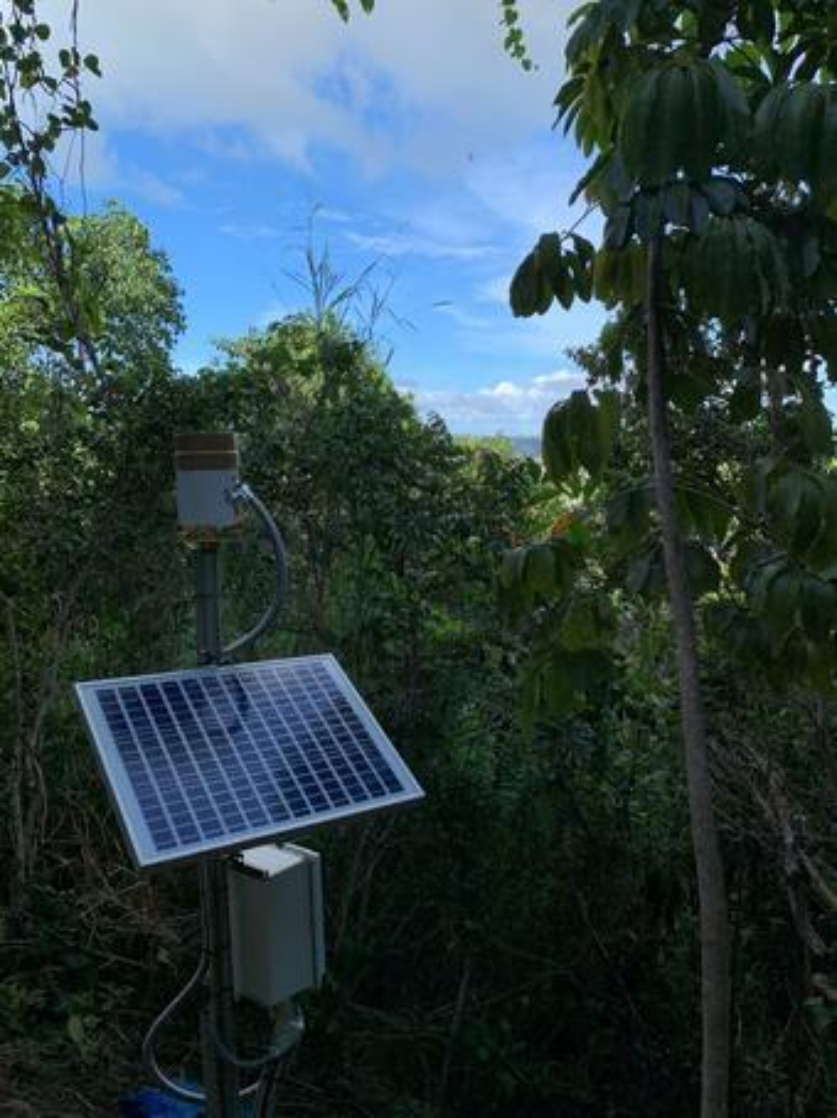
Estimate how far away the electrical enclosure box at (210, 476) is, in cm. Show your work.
Edges: (205, 433), (207, 532)
Actual size ~ 17.9 cm
Apparent size = sqrt((207 - 205)**2 + (532 - 433)**2) = 99 px
Focal length ~ 1070 px
Distance from the camera = focal length * actual size / apparent size = 1070 * 17.9 / 99 = 193.5 cm
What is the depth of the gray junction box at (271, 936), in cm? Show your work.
Edges: (272, 844), (279, 1005)
Actual size ~ 30.0 cm
Apparent size = sqrt((279 - 272)**2 + (1005 - 844)**2) = 161 px
Distance from the camera = focal length * actual size / apparent size = 1070 * 30.0 / 161 = 199.4 cm
